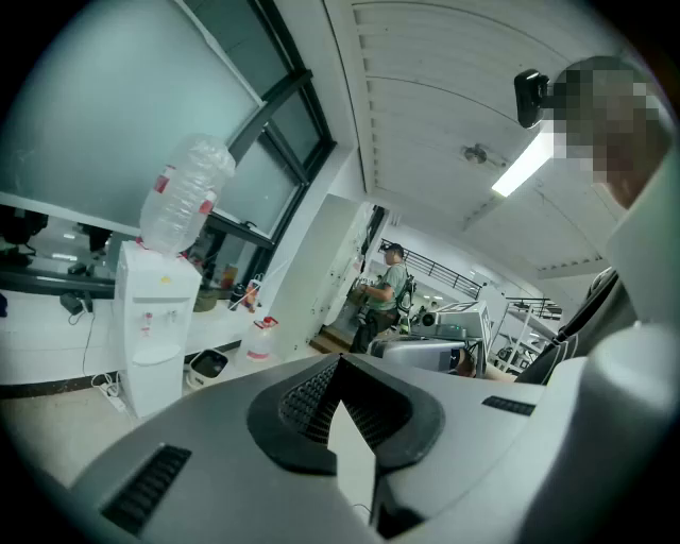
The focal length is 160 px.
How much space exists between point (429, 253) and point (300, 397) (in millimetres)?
5799

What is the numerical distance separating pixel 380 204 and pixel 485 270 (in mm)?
4574

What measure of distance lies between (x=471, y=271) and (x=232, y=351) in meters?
6.44

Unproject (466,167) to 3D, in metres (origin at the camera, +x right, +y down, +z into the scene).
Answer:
(1.605, -1.339, 1.475)

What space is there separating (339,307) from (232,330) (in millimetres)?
1774

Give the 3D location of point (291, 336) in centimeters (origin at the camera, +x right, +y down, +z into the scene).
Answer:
(-49.8, 65.8, 157.5)

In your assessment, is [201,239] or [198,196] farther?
[201,239]

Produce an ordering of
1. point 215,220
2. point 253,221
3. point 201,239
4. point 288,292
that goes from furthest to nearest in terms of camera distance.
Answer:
point 288,292 > point 253,221 > point 201,239 > point 215,220

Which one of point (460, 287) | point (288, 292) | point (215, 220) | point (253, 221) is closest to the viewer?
point (215, 220)

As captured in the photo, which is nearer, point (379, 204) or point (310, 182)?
point (310, 182)

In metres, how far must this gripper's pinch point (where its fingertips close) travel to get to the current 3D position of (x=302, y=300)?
1.55

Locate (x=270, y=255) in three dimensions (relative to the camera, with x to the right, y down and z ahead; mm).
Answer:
(-788, -207, 1743)

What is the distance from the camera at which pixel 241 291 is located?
51.46 inches

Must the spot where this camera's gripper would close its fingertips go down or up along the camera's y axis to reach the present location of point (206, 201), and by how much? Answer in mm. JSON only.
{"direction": "up", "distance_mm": 334}

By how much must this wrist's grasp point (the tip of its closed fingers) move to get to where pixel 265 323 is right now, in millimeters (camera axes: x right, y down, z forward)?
(-610, 353, 1092)

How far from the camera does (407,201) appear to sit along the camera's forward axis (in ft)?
9.52

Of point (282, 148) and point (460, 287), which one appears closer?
point (282, 148)

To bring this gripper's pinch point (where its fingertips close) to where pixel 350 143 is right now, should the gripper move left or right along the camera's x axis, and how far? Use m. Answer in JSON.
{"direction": "right", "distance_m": 0.132}

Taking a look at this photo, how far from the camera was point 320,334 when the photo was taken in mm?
2452

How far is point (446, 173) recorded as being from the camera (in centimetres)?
178.3

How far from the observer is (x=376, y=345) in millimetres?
128

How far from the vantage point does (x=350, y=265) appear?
220.1 cm

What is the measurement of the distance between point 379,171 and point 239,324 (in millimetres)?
3031

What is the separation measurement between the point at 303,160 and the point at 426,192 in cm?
208.9

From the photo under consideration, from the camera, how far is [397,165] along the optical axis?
6.995 ft

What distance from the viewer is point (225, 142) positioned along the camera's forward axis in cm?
79.1

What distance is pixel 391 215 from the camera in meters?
5.28
